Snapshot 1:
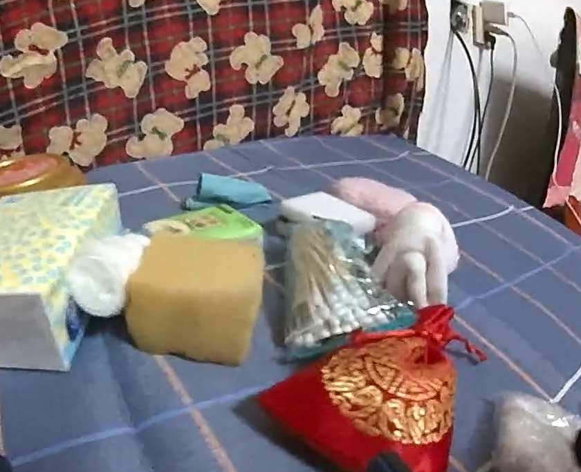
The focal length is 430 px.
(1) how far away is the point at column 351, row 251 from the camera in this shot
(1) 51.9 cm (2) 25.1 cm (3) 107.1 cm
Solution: 2
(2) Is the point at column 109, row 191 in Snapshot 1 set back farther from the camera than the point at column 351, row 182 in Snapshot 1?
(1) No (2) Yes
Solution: 1
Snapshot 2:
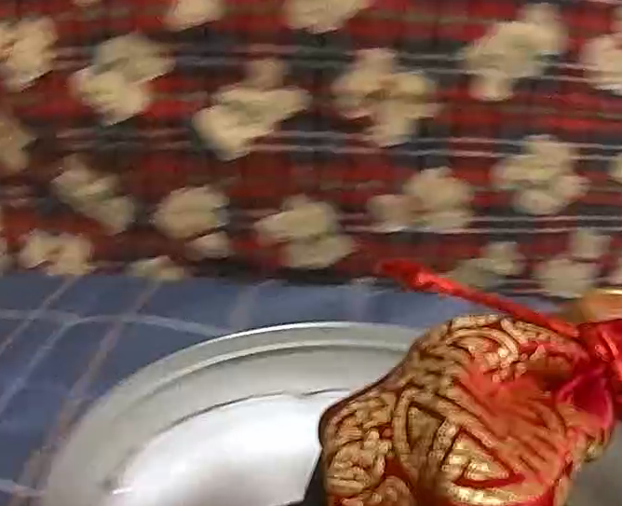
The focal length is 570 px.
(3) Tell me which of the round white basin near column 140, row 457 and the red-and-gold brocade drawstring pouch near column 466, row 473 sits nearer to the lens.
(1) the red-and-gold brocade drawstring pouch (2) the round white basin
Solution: 1
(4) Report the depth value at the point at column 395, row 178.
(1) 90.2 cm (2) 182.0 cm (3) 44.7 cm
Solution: 3
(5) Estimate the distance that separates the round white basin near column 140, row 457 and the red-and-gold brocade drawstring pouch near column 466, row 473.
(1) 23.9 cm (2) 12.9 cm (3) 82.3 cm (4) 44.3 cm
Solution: 1
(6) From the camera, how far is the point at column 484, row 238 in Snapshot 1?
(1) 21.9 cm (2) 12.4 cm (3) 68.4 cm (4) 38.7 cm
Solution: 4
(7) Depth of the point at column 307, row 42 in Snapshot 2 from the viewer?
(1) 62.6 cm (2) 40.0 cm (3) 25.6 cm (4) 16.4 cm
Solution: 2
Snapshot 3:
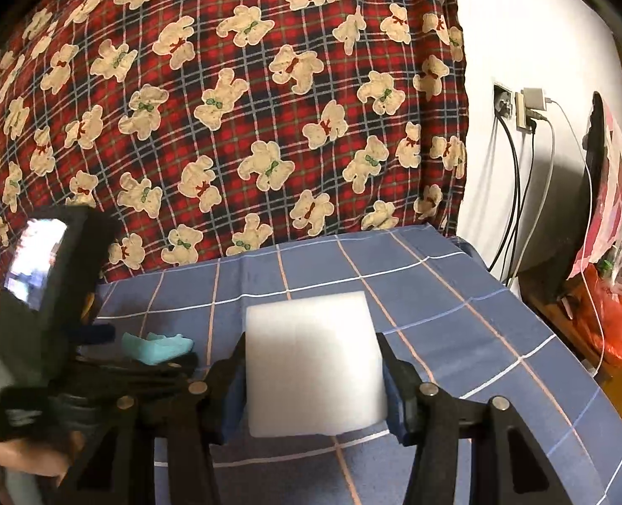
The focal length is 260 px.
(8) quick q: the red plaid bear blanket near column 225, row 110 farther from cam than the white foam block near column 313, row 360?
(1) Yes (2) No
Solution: 1
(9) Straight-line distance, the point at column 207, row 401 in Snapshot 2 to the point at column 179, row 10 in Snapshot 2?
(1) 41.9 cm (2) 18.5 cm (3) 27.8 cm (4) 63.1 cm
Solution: 3
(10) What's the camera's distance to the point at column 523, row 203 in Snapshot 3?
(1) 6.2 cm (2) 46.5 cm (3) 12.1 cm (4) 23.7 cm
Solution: 2
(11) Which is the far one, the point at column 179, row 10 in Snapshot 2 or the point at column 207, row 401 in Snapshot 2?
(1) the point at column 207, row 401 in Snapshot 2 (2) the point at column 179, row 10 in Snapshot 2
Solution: 2
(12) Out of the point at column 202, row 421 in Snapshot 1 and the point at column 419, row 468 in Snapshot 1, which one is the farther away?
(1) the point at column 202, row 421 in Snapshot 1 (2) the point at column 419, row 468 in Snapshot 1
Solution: 1
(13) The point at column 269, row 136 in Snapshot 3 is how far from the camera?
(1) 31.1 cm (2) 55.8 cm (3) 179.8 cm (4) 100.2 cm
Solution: 1
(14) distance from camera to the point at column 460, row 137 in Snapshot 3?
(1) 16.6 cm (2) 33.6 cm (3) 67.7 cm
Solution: 2
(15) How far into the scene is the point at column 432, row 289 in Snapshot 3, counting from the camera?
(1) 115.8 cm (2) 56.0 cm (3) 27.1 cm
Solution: 3
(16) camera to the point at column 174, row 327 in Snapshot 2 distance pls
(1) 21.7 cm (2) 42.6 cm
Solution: 2
